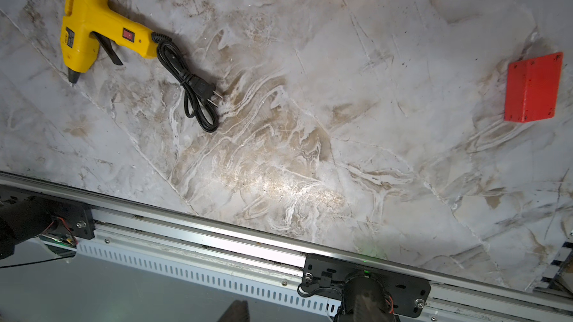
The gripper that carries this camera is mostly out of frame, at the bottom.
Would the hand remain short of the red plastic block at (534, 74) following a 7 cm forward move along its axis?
Yes
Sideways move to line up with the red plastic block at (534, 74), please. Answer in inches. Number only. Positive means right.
9.0
